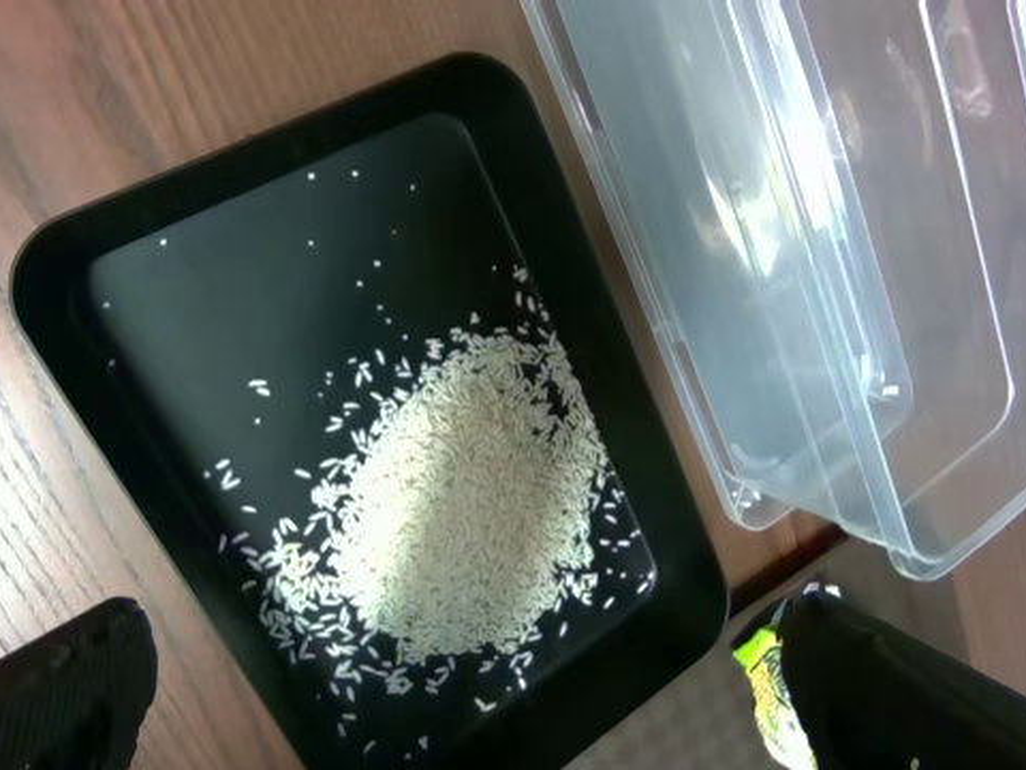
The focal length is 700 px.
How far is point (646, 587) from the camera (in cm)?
33.9
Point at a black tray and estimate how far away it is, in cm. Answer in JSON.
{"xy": [189, 296], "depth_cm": 24.7}
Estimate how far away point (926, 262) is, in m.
0.33
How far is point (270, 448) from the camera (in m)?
0.26
